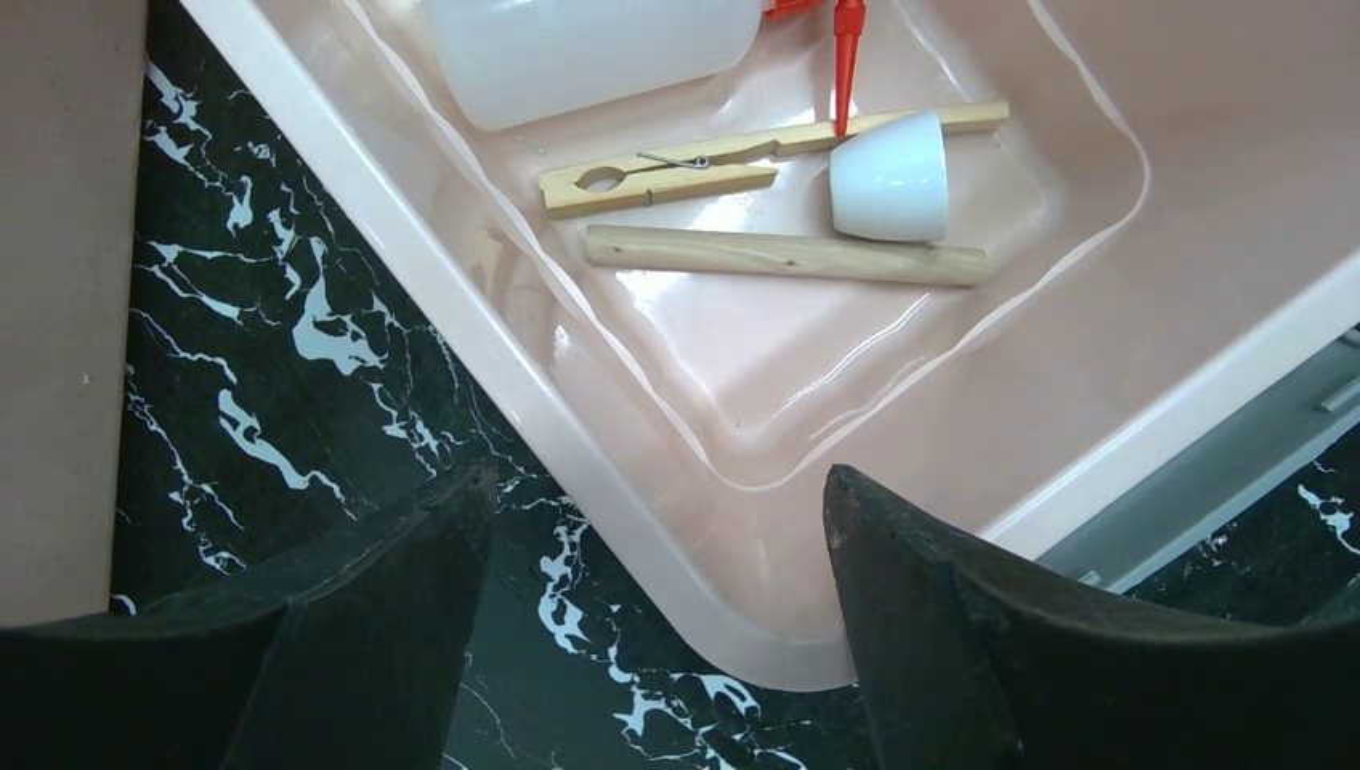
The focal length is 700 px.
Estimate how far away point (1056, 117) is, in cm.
24.9
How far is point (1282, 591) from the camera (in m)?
0.28
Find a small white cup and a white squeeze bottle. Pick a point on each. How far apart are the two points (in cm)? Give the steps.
Small white cup: at (890, 177), depth ≈ 24.2 cm
White squeeze bottle: at (541, 56), depth ≈ 24.3 cm
Offset in the image plane ≈ 13.0 cm
Depth offset = 24.3 − 24.2 = 0.1 cm
Total distance = √(offset in the image plane² + depth offset²) = √(13.0² + 0.1²) = 13.0 cm
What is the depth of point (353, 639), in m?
0.08
